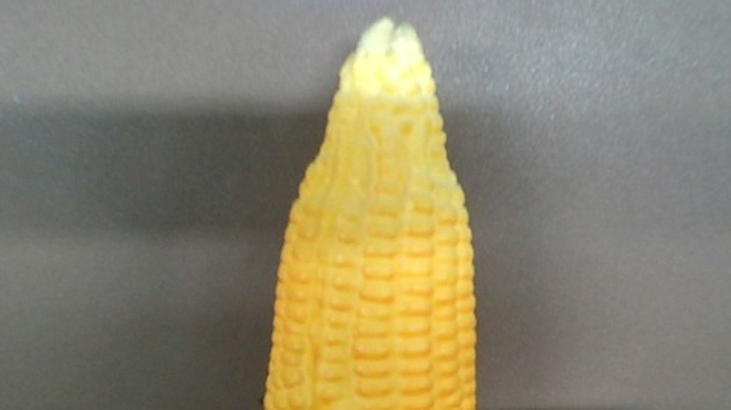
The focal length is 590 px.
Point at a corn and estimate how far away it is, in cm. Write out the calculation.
Position in the image: (372, 383)
Opposite edges: (274, 312), (475, 319)
Size in the image = √((475 - 274)² + (319 - 312)²) = 201 px
Real size ≈ 4.2 cm
Distance from the camera = focal length × real size / size in the image = 590 × 4.2 / 201 = 12.3 cm
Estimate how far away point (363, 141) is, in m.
0.119
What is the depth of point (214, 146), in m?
0.135
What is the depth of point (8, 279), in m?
0.139
